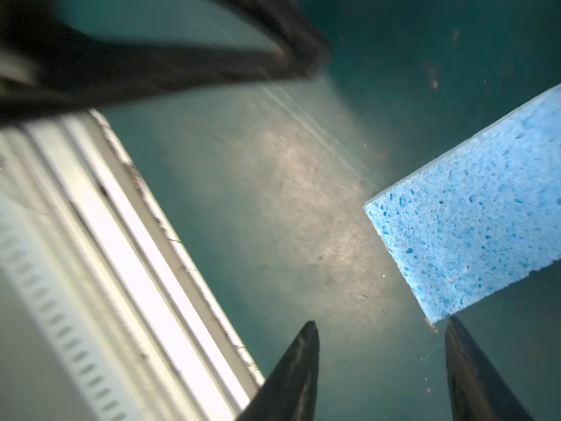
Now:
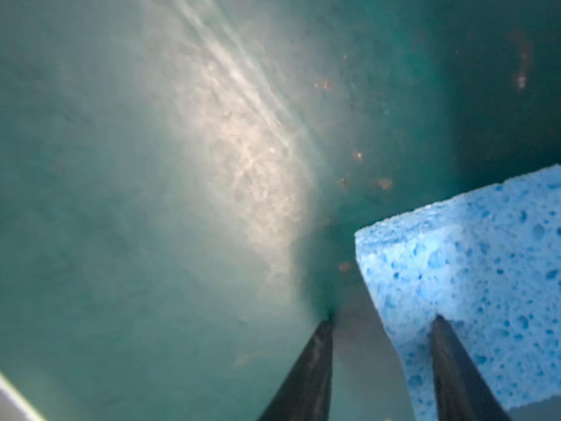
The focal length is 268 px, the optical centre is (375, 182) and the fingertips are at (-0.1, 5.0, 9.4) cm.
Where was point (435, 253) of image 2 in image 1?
[401, 198]
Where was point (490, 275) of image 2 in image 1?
[436, 206]
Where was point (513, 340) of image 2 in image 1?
[467, 246]
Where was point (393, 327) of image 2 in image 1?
[391, 247]
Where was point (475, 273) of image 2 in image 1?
[427, 206]
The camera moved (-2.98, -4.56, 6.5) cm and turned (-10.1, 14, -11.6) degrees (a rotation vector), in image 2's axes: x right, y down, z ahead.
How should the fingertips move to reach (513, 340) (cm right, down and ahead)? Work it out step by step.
Match in image 1: (467, 246)
Lens distortion: small
Without the rotation = (467, 246) rotated by (10.1, -14, 11.6) degrees = (388, 205)
Disparity in y = 205 − 340 = -135 px
Pixels from centre = 205 − 182 = 23 px
Depth = (focal length × move down − pixels from centre × move ahead) ÷ disparity = (268 × (-4.56) − 23 × 6.5) ÷ (-135) = (-1222.08 − 149.5) ÷ (-135) = -1371.58 ÷ (-135) = 10.2 cm
Right of the camera ≈ 5.3 cm
Down from the camera ≈ 5.7 cm
Offset = (right, down, depth) − fingertips = (5.3, 5.7, 10.2) − (-0.1, 5.0, 9.4) = (5.4, 0.7, 0.8) cm
Would the fingertips close on that exact spot? no
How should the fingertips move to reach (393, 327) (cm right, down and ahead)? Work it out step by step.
Match in image 1: (391, 247)
Lens distortion: small
Without the rotation = (391, 247) rotated by (10.1, -14, 11.6) degrees = (317, 195)
Disparity in y = 195 − 327 = -132 px
Pixels from centre = 195 − 182 = 13 px
Depth = (focal length × move down − pixels from centre × move ahead) ÷ disparity = (268 × (-4.56) − 13 × 6.5) ÷ (-132) = (-1222.08 − 84.5) ÷ (-132) = -1306.58 ÷ (-132) = 9.9 cm
Right of the camera ≈ 0.6 cm
Down from the camera ≈ 5.0 cm
Offset = (right, down, depth) − fingertips = (0.6, 5.0, 9.9) − (-0.1, 5.0, 9.4) = (0.7, 0.0, 0.5) cm
Would the fingertips close on that exact spot? yes
